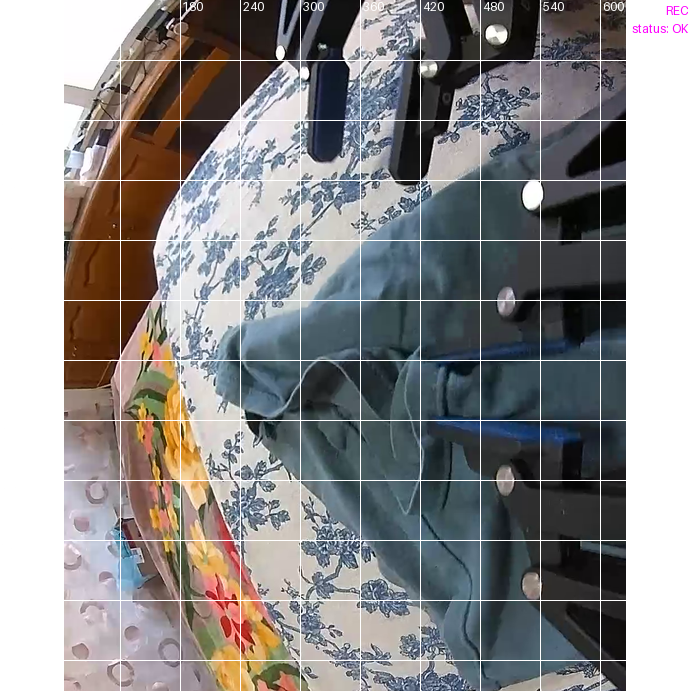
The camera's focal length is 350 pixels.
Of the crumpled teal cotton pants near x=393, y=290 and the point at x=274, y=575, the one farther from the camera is the point at x=274, y=575.
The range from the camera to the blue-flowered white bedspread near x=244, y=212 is 0.245 meters.
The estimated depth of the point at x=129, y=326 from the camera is 1.592 meters.
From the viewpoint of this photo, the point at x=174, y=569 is 0.824 meters away.
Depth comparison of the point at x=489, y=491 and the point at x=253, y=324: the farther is the point at x=253, y=324.
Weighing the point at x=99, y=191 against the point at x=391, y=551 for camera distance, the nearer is the point at x=391, y=551.
